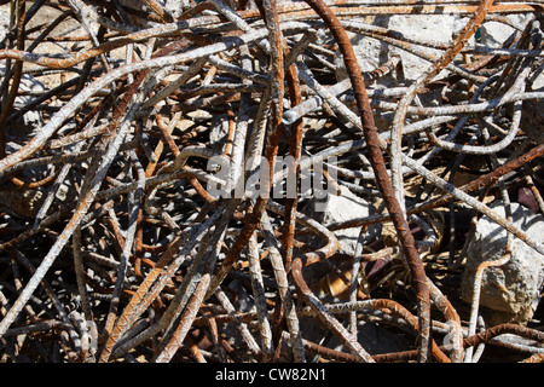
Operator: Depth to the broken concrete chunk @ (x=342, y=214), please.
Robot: Roughly 39.5 inches from the viewpoint.
